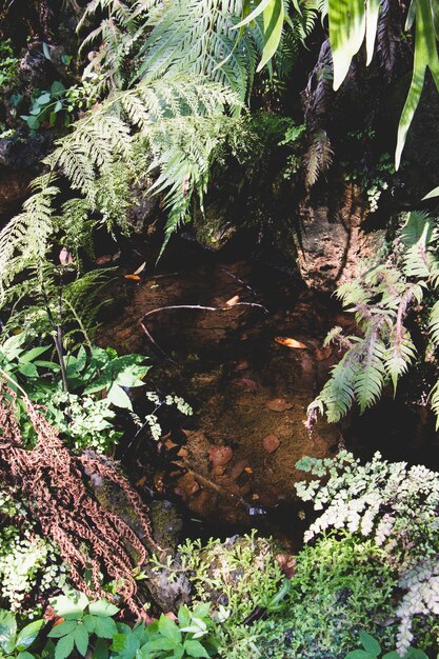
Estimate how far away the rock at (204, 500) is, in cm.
250.2
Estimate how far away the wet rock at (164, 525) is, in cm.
218.9
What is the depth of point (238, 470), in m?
2.64
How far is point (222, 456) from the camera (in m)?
2.71
